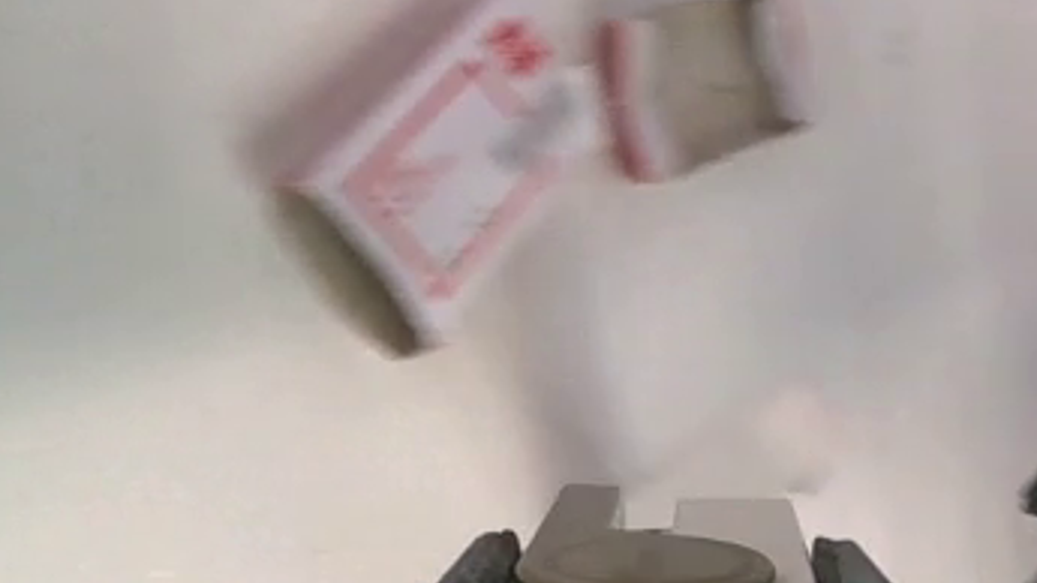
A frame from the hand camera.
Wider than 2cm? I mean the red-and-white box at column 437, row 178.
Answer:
yes
